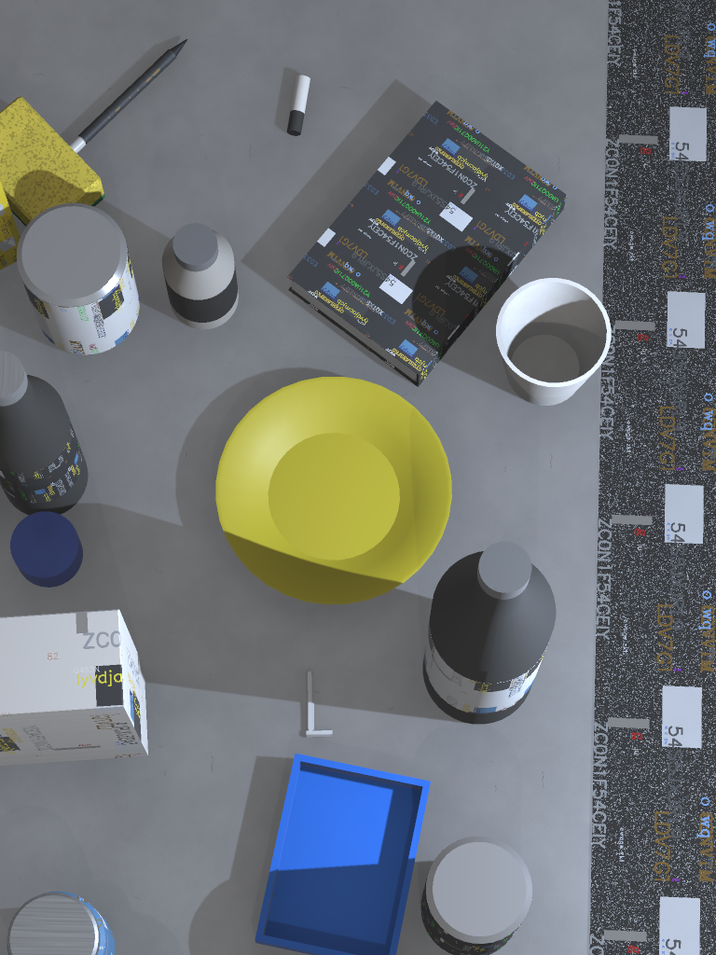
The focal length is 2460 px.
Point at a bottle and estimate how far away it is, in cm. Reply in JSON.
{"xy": [488, 634], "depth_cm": 145.9}
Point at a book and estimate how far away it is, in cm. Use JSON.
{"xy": [426, 242], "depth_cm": 173.1}
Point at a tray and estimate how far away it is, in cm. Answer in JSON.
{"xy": [342, 860], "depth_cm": 164.0}
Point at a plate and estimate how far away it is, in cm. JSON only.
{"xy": [334, 491], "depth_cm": 170.7}
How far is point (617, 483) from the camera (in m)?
2.355
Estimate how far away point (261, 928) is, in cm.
160.9
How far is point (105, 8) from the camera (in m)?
1.809
